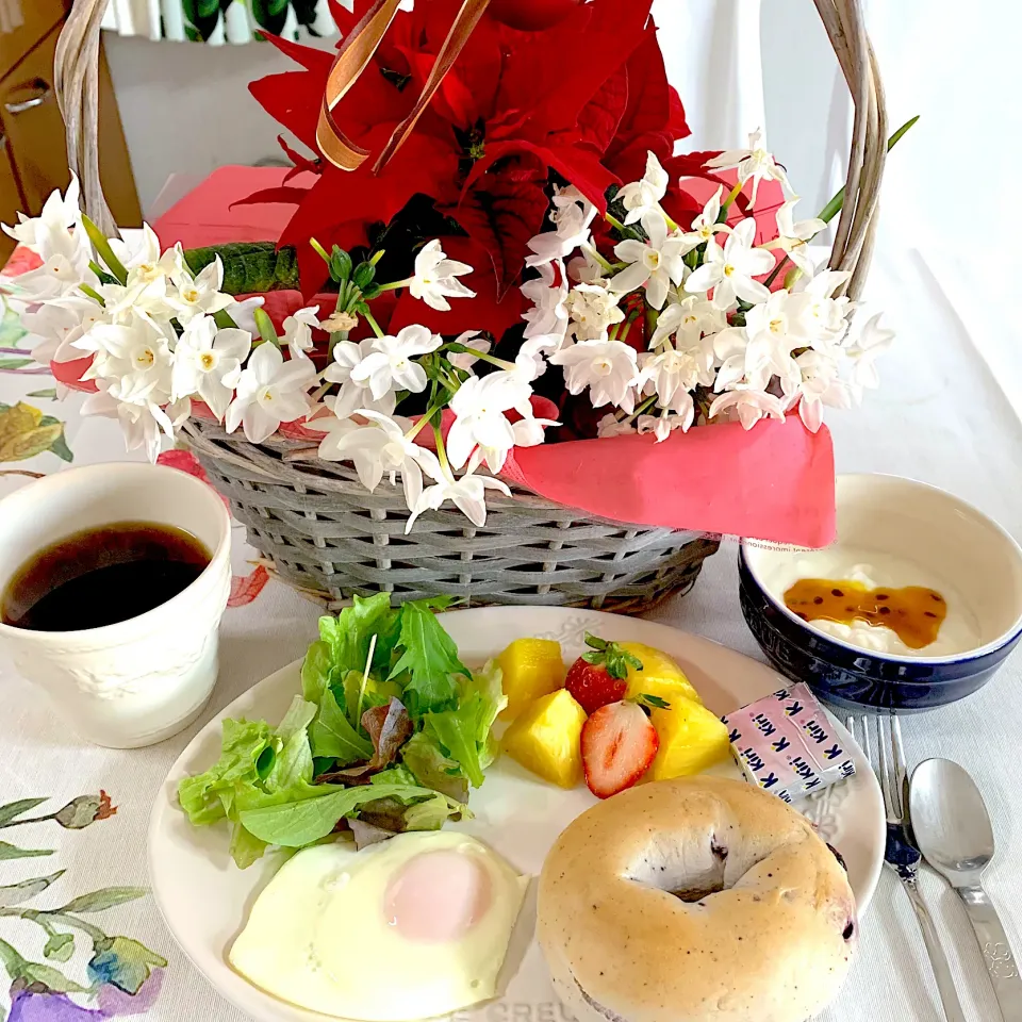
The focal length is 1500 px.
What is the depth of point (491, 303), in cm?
46.7
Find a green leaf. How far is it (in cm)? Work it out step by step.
Pixel: (324, 812)
Endpoints: (249, 829), (462, 806)
Size in the image = √((462 - 249)² + (829 - 806)²) = 214 px
Real size ≈ 6.8 cm
Distance = focal length × real size / size in the image = 1500 × 6.8 / 214 = 47.7 cm
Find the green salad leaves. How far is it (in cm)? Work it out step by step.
Pixel: (357, 737)
Endpoints: (194, 823), (494, 663)
Size in the image = √((494 - 194)² + (823 - 663)²) = 340 px
Real size ≈ 11.3 cm
Distance = focal length × real size / size in the image = 1500 × 11.3 / 340 = 49.9 cm
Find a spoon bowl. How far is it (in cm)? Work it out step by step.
Pixel: (951, 821)
Endpoints: (930, 759), (970, 883)
Size in the image = √((970 - 930)² + (883 - 759)²) = 130 px
Real size ≈ 4.3 cm
Distance = focal length × real size / size in the image = 1500 × 4.3 / 130 = 49.6 cm
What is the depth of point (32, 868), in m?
0.496
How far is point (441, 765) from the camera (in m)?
0.491
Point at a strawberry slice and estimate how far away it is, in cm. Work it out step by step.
Pixel: (617, 747)
Endpoints: (599, 797), (632, 703)
Size in the image = √((632 - 599)² + (797 - 703)²) = 100 px
Real size ≈ 3.3 cm
Distance = focal length × real size / size in the image = 1500 × 3.3 / 100 = 49.5 cm
